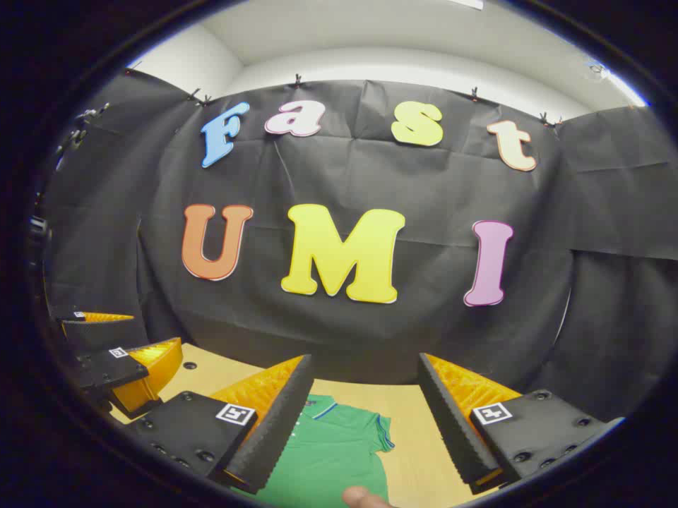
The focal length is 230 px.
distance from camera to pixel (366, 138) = 72.2 cm
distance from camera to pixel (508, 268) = 60.9 cm
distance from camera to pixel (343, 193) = 70.6 cm
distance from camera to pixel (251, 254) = 72.3 cm
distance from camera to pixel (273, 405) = 7.7 cm
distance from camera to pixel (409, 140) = 70.6 cm
